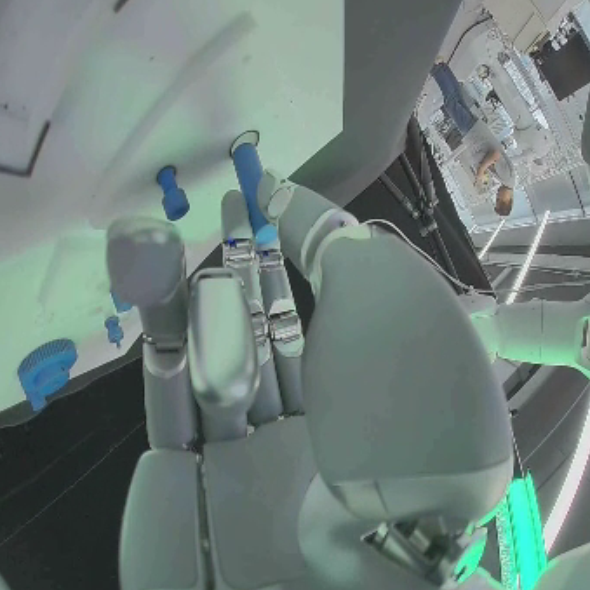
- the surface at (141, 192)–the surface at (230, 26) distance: 3.0 inches
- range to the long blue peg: 4.9 inches
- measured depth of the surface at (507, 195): 73.3 inches
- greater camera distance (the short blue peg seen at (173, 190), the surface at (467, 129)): the surface at (467, 129)
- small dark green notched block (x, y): small dark green notched block not visible
